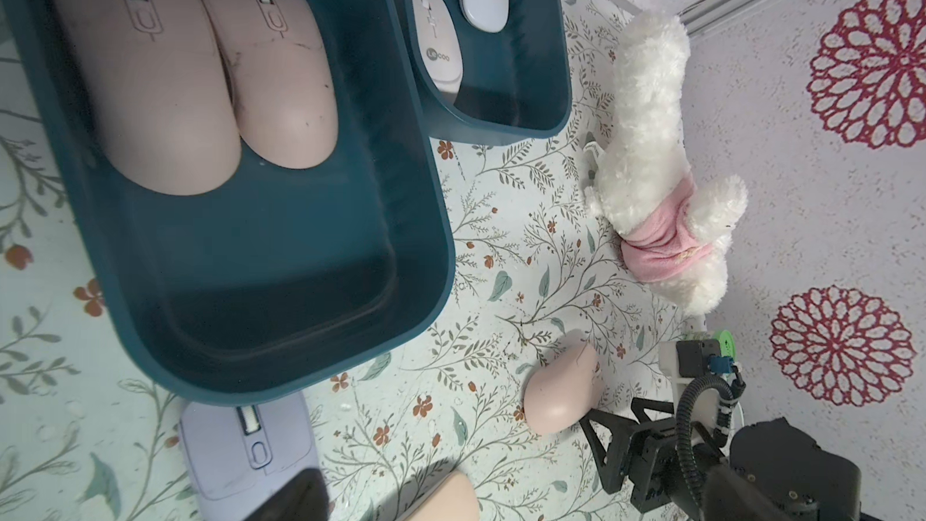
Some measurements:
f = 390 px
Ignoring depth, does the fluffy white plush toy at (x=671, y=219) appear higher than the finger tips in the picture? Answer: Yes.
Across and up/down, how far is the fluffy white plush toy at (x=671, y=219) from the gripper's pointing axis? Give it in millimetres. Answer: To center the fluffy white plush toy at (x=671, y=219) on the tool axis, the gripper moves 157 millimeters right and 56 millimeters down.
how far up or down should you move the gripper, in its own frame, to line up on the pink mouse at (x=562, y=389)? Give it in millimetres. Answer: In gripper coordinates, the vertical correction needed to align with the pink mouse at (x=562, y=389) is 188 millimeters down.
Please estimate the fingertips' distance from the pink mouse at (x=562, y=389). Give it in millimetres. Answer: The fingertips are 300 millimeters from the pink mouse at (x=562, y=389).
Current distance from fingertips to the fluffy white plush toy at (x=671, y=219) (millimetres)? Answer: I estimate 365 millimeters.
